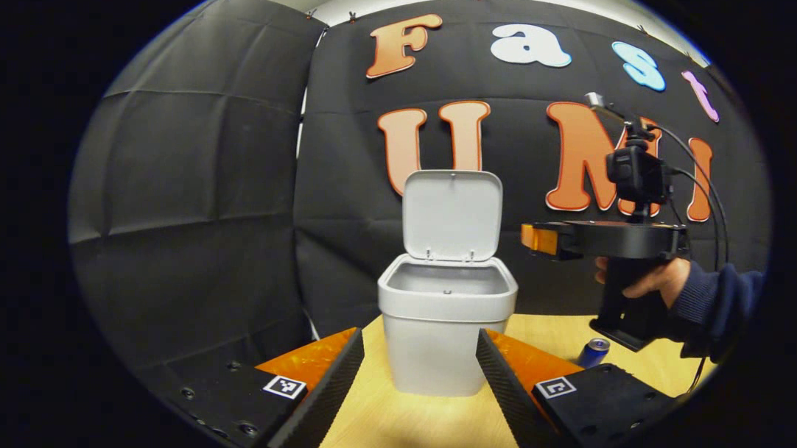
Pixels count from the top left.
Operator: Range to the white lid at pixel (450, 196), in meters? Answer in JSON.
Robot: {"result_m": 0.527}
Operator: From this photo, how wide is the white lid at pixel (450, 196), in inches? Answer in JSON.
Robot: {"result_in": 9.0}
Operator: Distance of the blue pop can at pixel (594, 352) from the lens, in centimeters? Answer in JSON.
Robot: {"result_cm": 36.1}
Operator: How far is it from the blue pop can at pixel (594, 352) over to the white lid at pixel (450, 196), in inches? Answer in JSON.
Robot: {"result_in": 22.6}
